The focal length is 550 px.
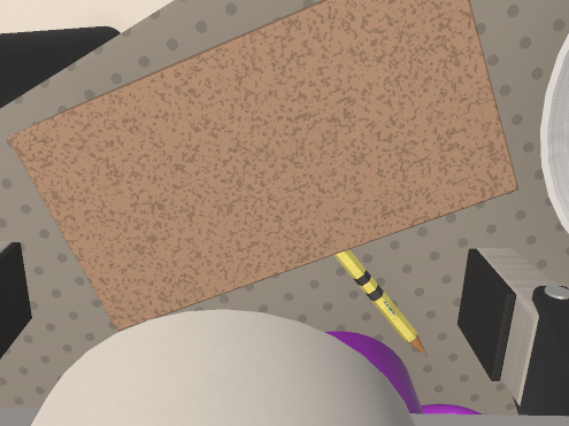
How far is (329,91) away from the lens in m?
0.182

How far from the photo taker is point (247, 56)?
0.178 meters

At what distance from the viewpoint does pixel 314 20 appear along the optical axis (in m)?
0.175

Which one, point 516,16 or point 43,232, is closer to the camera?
point 516,16

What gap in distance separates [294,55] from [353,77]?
21 millimetres

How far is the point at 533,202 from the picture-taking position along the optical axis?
270 mm

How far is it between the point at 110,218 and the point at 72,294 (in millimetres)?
107

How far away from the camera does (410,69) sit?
0.180 m

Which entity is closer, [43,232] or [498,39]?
[498,39]

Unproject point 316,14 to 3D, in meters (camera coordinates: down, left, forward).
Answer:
(-0.063, -0.010, 0.174)

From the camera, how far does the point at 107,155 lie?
0.618 ft

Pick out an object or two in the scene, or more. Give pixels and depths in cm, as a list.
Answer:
- box (277, 146): 18.8 cm
- pencil (379, 299): 27.8 cm

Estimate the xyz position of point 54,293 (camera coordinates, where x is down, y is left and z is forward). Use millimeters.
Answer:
(42, 120, 283)

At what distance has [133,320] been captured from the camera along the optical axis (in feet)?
0.692

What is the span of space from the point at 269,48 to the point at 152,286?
9.7cm

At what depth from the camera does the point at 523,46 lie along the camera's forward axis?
0.804 feet
